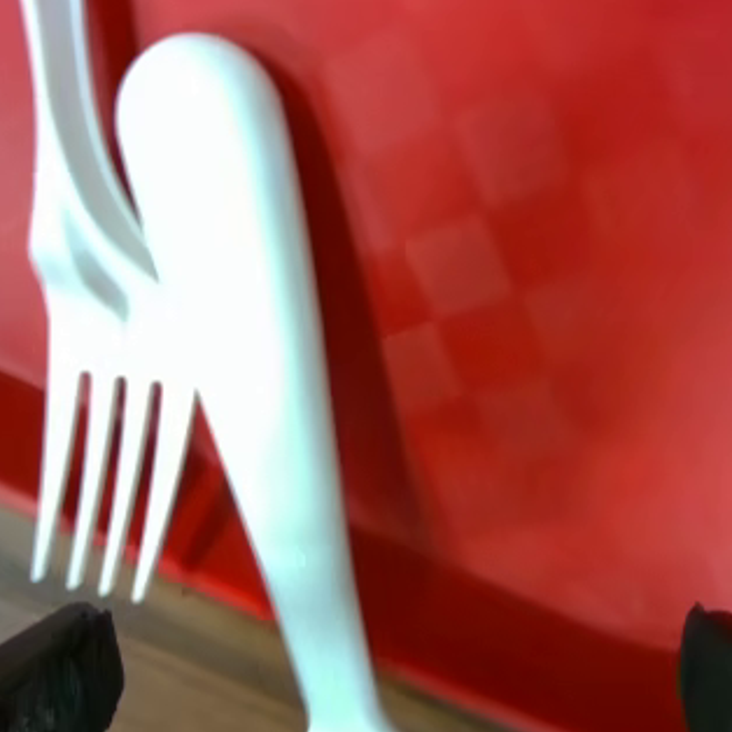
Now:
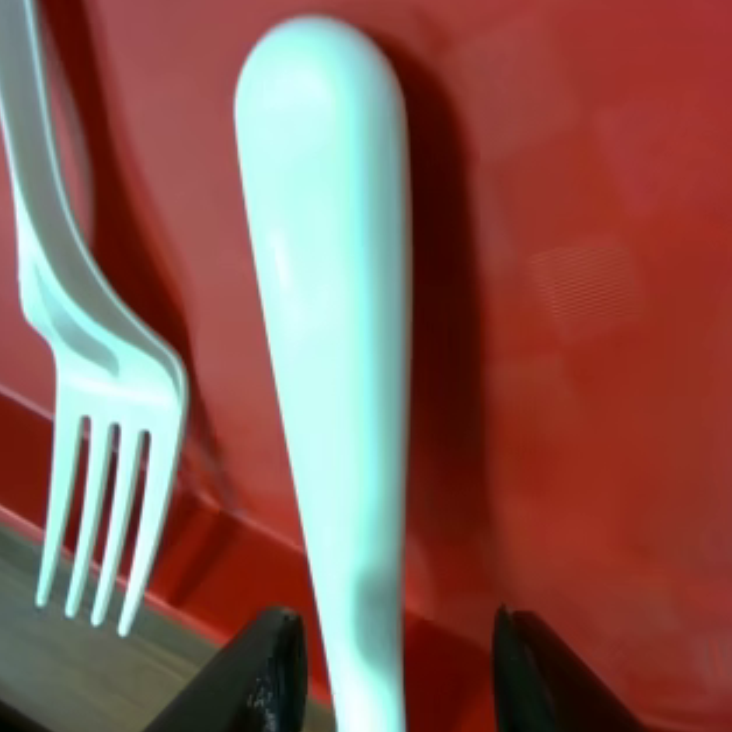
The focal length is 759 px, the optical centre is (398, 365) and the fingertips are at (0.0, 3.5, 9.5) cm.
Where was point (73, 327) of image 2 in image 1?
[93, 266]
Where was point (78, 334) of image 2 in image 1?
[96, 274]
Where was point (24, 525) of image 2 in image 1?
[12, 500]
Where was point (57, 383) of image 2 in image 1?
[56, 338]
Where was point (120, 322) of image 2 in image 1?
[139, 253]
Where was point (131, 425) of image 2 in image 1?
[140, 377]
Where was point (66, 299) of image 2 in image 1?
[93, 232]
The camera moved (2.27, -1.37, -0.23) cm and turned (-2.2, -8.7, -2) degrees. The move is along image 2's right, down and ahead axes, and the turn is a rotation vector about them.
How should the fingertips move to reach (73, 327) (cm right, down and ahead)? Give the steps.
Match in image 1: (93, 266)
Lens distortion: small
With the camera's turn undone = (93, 266) rotated by (2.2, 8.7, 2) degrees = (223, 233)
Parallax in x = 223 - 73 = 150 px
Pixels from centre = 223 - 398 = -175 px
Depth = (focal length * move right - pixels from centre * move ahead) / parallax = (759 * 2.27 - (-175) * (-0.23)) / 150 = (1722.93 - 40.25) / 150 = 1682.68 / 150 = 11.2 cm
Right of the camera = (x - centre x) * depth / focal length = (73 - 398) * 11.2 / 759 = -4.8 cm
Down from the camera = (y - centre y) * depth / focal length = (327 - 365) * 11.2 / 759 = -0.6 cm
From the fingertips = (right, down, depth) - fingertips = (-4.8, -0.6, 11.2) - (0.0, 3.5, 9.5) = (-4.8, -4.1, 1.7) cm
Would closing now pinch that exact spot? no
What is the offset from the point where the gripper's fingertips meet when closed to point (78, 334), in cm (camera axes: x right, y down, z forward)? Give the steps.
Match in image 1: (96, 274)
Lens distortion: small
With the camera's turn undone = (96, 274) rotated by (2.2, 8.7, 2) degrees = (225, 241)
Parallax in x = 225 - 78 = 147 px
Pixels from centre = 225 - 398 = -173 px
Depth = (focal length * move right - pixels from centre * move ahead) / parallax = (759 * 2.27 - (-173) * (-0.23)) / 147 = (1722.93 - 39.79) / 147 = 1683.14 / 147 = 11.4 cm
Right of the camera = (x - centre x) * depth / focal length = (78 - 398) * 11.4 / 759 = -4.8 cm
Down from the camera = (y - centre y) * depth / focal length = (334 - 365) * 11.4 / 759 = -0.5 cm
From the fingertips = (right, down, depth) - fingertips = (-4.8, -0.5, 11.4) - (0.0, 3.5, 9.5) = (-4.8, -4.0, 1.9) cm
Would closing now pinch that exact spot? no
